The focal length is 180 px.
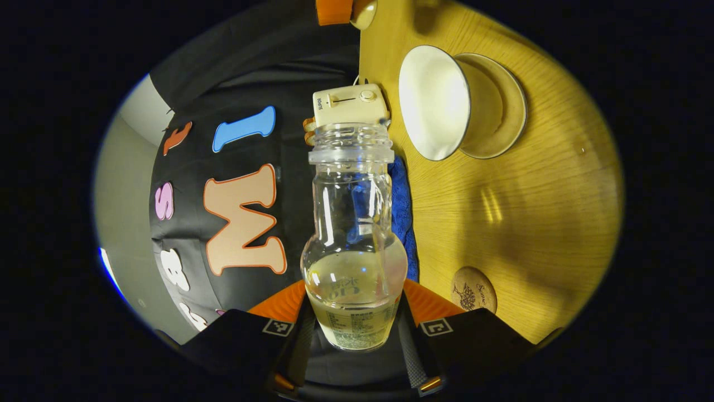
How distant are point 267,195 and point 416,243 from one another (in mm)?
428

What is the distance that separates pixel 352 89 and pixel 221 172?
0.514m

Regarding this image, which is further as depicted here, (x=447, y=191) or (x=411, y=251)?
(x=411, y=251)

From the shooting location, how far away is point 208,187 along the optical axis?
46.2 cm

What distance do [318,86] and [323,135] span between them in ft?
2.194

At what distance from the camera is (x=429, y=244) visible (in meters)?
0.253

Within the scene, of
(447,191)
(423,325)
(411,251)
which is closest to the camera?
(423,325)

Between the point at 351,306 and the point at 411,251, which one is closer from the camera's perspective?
the point at 351,306

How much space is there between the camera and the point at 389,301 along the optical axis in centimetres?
9.0

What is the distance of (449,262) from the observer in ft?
0.647

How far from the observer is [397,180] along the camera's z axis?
309mm

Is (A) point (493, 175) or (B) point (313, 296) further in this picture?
(A) point (493, 175)

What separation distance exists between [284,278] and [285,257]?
0.081 metres

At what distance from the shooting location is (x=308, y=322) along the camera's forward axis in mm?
86

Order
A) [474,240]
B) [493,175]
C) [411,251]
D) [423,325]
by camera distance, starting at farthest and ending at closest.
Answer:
[411,251] → [474,240] → [493,175] → [423,325]

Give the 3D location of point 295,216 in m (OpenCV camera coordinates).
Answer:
(-0.174, 0.034, 0.487)

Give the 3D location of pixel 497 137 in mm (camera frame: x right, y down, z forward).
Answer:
(98, -54, 86)

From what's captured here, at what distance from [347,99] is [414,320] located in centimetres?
38.1

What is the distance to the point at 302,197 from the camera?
493mm

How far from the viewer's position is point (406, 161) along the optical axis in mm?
297

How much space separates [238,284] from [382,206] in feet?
2.016

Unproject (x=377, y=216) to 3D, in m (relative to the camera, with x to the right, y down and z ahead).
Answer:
(0.011, 0.006, 0.089)

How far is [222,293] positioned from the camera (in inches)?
17.17
